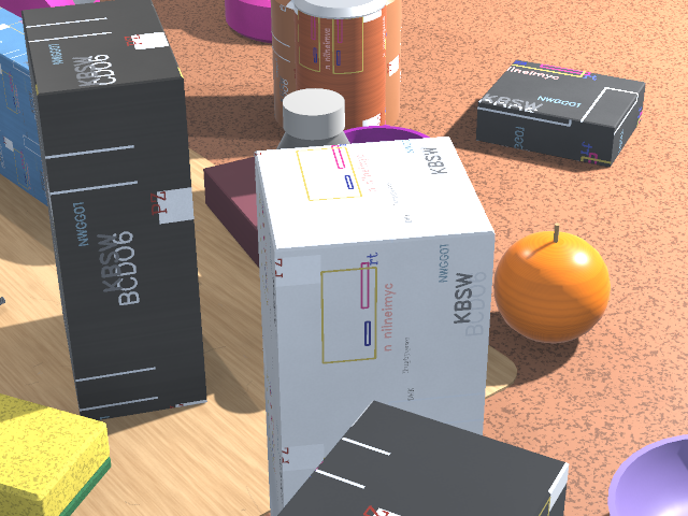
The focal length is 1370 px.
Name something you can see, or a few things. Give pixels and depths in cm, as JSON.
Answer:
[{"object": "box", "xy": [118, 203], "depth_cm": 60.7}]

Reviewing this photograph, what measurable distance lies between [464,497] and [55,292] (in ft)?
1.423

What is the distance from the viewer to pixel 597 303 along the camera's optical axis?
697 millimetres

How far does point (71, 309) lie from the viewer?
24.74 inches

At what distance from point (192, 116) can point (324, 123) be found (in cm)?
31.8

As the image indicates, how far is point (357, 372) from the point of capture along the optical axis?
0.461m

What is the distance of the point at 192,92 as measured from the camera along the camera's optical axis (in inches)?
38.78

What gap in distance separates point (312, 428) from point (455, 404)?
50 mm

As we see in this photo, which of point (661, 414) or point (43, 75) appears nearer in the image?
point (43, 75)

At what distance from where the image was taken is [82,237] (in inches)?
24.04

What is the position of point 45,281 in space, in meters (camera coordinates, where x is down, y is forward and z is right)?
(0.013, 0.772, -0.169)

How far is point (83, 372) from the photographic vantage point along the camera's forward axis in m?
0.648

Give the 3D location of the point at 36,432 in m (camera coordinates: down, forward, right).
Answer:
(0.079, 0.616, -0.139)

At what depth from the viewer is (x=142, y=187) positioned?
0.606m

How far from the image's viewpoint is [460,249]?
44.1 cm

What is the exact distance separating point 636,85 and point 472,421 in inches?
19.56

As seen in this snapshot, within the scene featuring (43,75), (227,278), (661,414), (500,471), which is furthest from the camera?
(227,278)

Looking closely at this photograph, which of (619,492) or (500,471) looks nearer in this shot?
(500,471)
